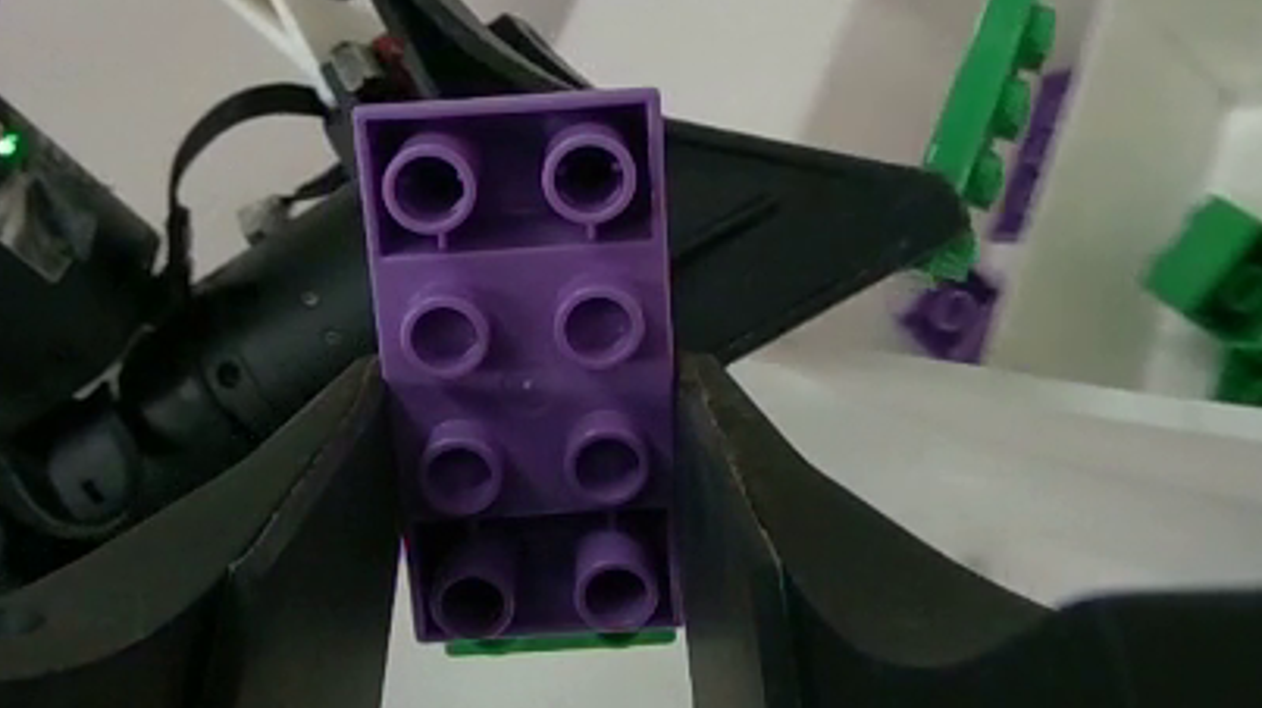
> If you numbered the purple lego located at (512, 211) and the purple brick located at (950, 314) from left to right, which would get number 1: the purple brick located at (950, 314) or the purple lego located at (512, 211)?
the purple lego
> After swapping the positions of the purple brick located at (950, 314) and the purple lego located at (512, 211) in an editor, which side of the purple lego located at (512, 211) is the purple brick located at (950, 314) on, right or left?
left
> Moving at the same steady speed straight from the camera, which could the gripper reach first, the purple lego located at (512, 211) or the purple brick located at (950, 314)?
the purple lego
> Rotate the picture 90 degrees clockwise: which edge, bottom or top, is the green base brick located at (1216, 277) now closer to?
bottom
